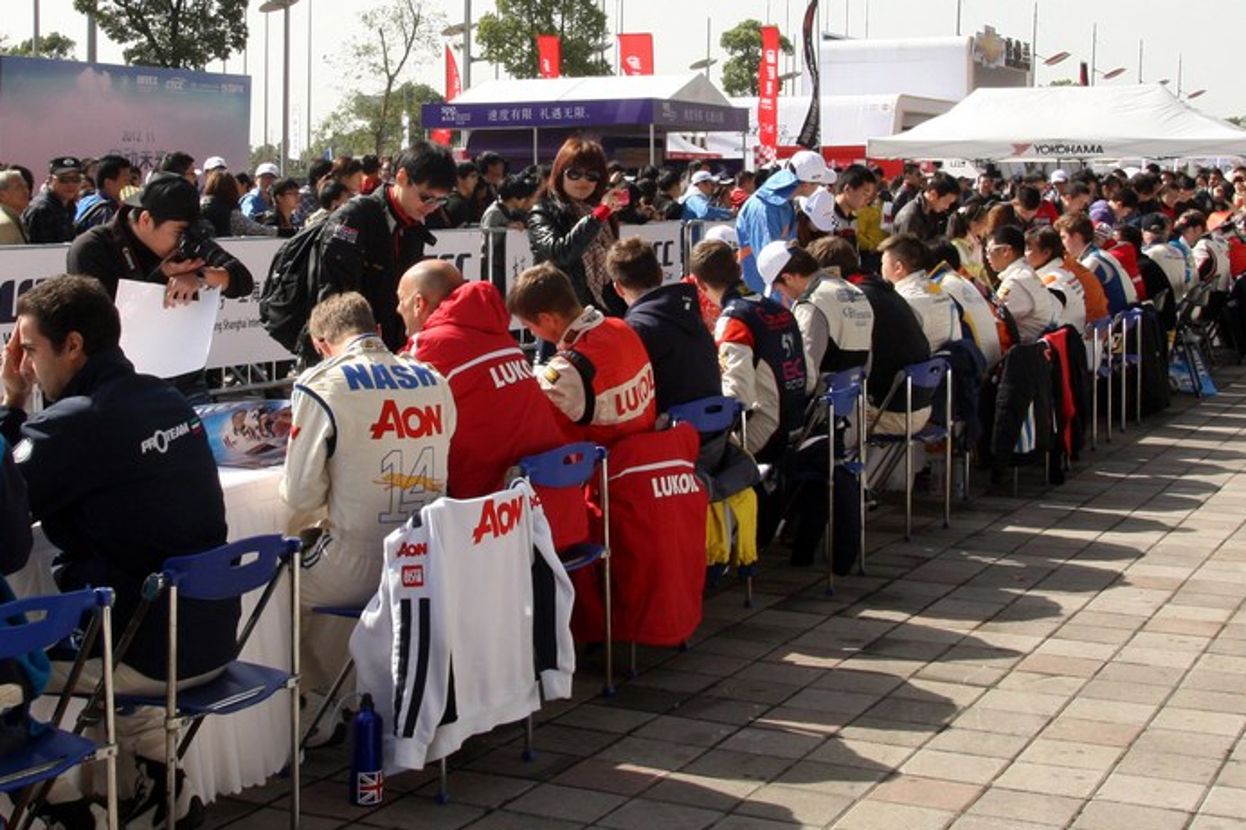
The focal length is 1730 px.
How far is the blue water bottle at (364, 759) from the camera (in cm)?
469.9
